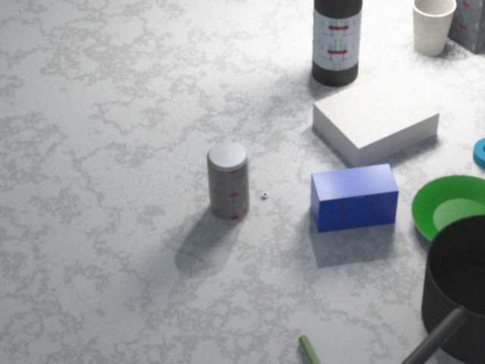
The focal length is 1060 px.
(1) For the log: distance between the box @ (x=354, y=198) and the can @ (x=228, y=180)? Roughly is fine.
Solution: Just about 0.2 m.
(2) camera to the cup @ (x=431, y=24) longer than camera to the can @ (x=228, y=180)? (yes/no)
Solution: yes
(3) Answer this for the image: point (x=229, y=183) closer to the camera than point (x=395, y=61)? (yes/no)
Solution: yes
